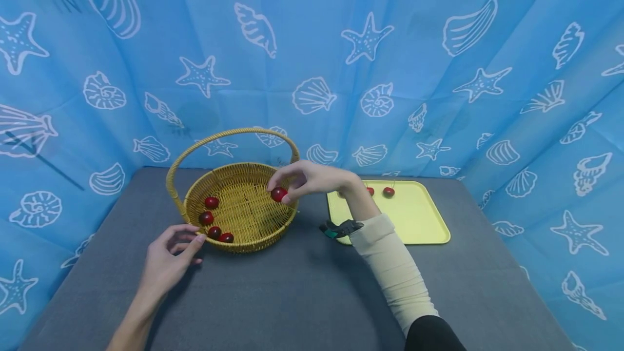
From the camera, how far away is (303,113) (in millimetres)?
551

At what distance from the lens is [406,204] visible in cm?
65.8

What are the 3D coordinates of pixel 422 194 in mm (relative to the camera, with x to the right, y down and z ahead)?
(335, 65, 678)

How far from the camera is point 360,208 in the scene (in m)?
0.412

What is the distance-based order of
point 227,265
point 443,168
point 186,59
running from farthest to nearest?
point 443,168 → point 227,265 → point 186,59

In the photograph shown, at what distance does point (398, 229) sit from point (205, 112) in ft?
1.906

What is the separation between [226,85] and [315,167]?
0.896 ft

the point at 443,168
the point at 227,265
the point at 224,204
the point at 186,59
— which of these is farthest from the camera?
the point at 443,168

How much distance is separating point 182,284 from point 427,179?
73.8cm

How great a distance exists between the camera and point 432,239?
584 millimetres

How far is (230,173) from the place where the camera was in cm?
63.1

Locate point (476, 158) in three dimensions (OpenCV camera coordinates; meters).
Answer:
(0.564, -0.061, 0.775)

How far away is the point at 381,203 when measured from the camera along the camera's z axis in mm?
667

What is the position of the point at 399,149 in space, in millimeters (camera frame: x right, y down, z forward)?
(258, -80, 656)

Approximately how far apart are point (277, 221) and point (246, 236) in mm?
85

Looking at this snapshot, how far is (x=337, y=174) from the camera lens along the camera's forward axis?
1.365 ft

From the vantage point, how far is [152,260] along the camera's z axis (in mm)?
390

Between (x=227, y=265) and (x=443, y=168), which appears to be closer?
(x=227, y=265)

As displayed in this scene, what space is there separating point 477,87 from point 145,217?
0.843 metres

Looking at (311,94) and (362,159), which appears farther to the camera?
(362,159)

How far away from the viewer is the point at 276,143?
2.045ft

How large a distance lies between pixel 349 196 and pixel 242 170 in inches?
13.20
